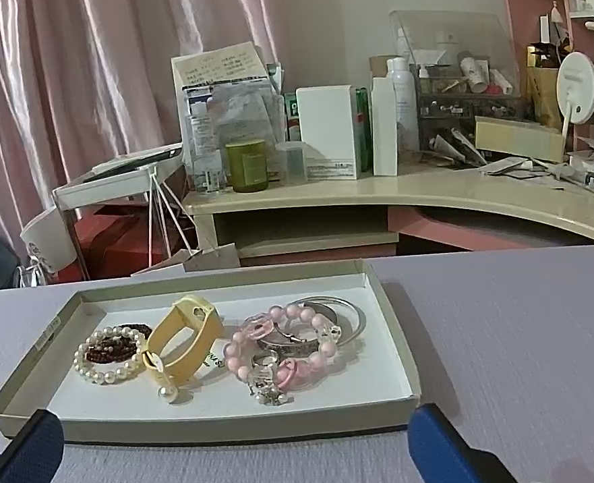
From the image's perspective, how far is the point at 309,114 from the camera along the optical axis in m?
0.799

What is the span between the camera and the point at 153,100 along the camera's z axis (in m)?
1.013

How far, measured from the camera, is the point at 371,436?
0.752 ft

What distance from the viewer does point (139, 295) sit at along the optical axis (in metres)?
0.395

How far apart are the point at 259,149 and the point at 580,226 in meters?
0.587

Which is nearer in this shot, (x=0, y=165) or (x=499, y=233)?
(x=499, y=233)

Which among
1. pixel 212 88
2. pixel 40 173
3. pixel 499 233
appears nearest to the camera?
pixel 499 233

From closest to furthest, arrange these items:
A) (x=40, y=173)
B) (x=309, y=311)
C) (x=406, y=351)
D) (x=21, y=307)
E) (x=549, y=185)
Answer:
(x=406, y=351), (x=309, y=311), (x=21, y=307), (x=549, y=185), (x=40, y=173)

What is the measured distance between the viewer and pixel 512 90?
96.7 cm

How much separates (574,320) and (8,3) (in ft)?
4.400

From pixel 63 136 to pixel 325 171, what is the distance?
72.1cm

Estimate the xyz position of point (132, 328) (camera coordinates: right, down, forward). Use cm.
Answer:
(-15.2, 8.0, 36.0)

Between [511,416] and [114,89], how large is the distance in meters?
1.083

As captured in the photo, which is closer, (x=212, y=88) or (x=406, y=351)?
(x=406, y=351)

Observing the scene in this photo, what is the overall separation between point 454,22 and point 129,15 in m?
0.866

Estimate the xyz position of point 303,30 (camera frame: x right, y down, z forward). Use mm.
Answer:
(33, -566, 1017)

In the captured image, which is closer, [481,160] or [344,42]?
[481,160]

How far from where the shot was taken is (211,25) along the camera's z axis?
0.999 m

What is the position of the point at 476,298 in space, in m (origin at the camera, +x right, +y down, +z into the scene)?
(0.169, 0.048, 0.361)

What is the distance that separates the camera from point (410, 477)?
0.197 meters

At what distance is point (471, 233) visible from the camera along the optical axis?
2.258 feet

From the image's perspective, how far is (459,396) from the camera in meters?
0.251

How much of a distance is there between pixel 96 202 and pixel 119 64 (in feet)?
1.522
